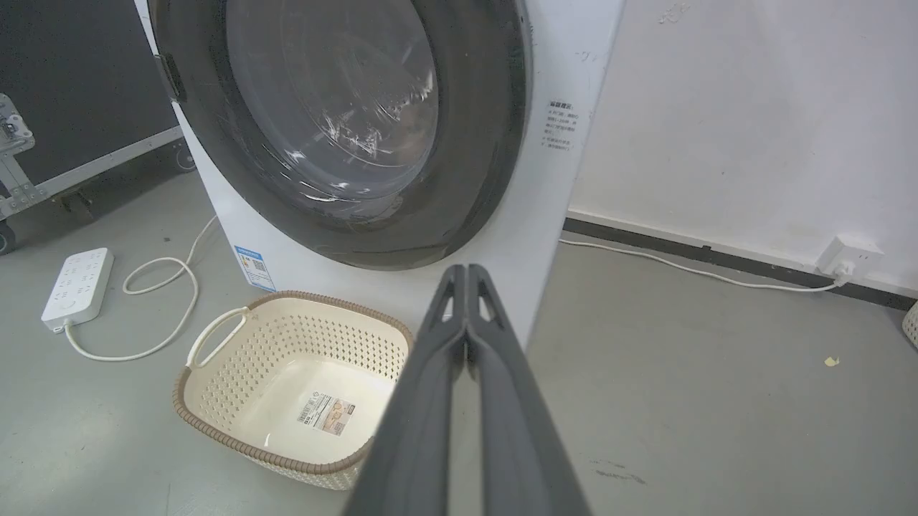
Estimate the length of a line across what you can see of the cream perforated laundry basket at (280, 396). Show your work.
Actual size ≈ 25.8 cm
Opposite edges: (254, 461), (321, 296)
Apparent size = √((321 - 254)² + (461 - 296)²) = 178 px
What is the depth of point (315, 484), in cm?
46.3
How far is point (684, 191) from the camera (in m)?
0.855
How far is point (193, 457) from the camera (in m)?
0.529
